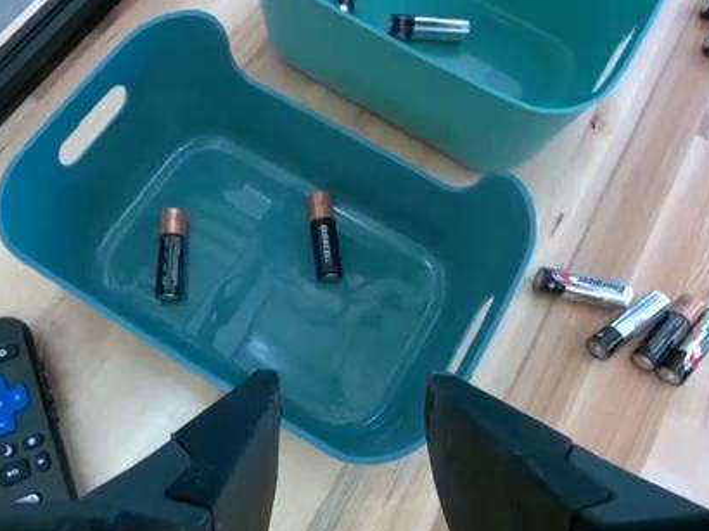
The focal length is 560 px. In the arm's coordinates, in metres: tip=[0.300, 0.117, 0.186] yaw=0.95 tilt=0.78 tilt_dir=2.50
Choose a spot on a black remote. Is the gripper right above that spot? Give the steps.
Black remote: pixel (2, 407)
Where the gripper would land: (323, 496)
Error right in the picture ≈ -0.148 m
Error up in the picture ≈ 0.035 m
Picture right, in the arm's axes = (cos(yaw), sin(yaw)) = (cos(0.95), sin(0.95)) = (0.582, 0.813)
Picture up, in the arm's axes = (-sin(yaw), cos(yaw)) = (-0.813, 0.582)
Move = error right × picture right + error up × picture up = -0.148 × (0.582, 0.813) + 0.035 × (-0.813, 0.582) = (-0.115, -0.100) m
Goal = tip + move = (0.300, 0.117) + (-0.115, -0.100) = (0.185, 0.017) m
Length of the move = √((-0.115)² + (-0.100)²) = 0.152 m
Lined up (within 0.02 m)? 0.152 ≥ 0.02, so no
